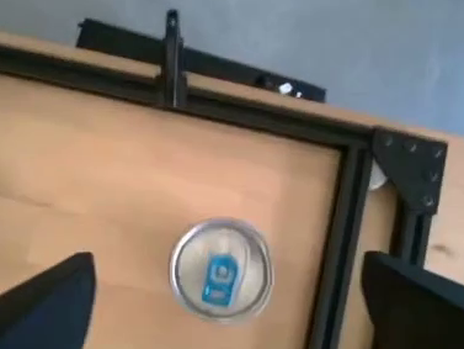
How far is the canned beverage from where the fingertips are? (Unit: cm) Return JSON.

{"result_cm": 21.6}

